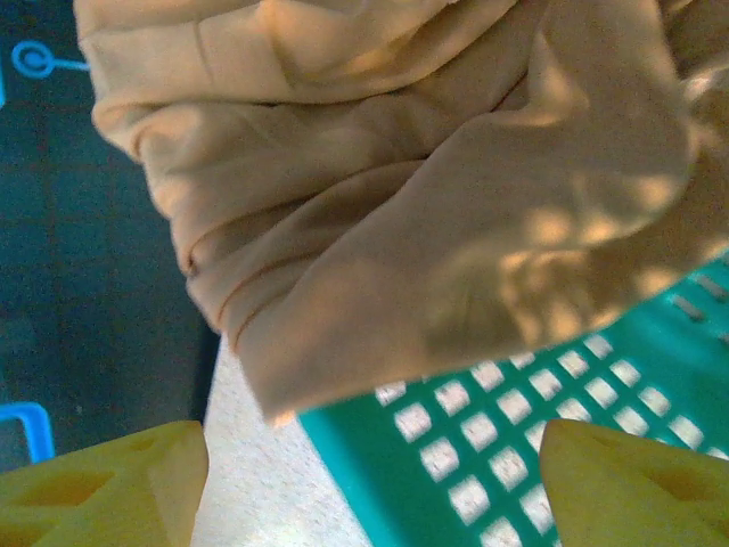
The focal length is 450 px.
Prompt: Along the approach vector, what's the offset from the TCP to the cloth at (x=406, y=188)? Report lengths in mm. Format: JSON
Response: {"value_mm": 51}

